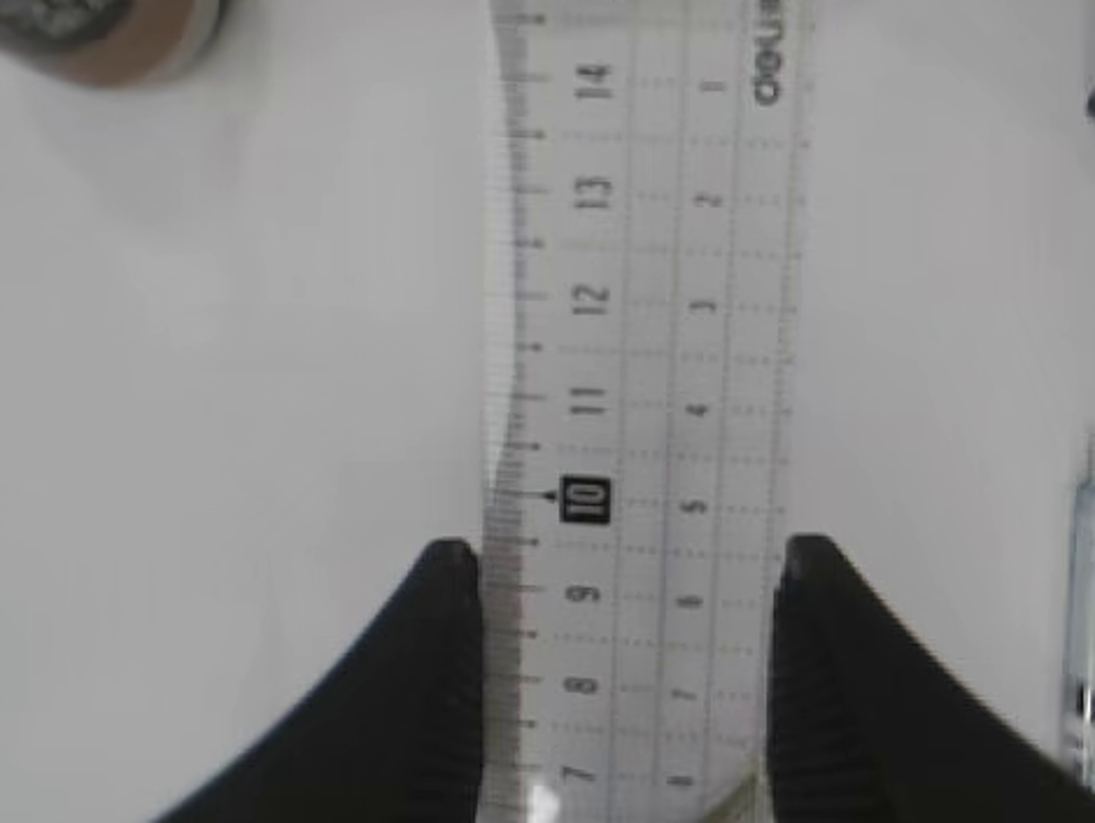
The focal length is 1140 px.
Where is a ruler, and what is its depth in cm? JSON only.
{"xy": [646, 12], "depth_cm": 9.9}
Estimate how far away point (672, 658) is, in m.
0.117
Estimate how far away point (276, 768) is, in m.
0.077
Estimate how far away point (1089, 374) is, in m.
0.266
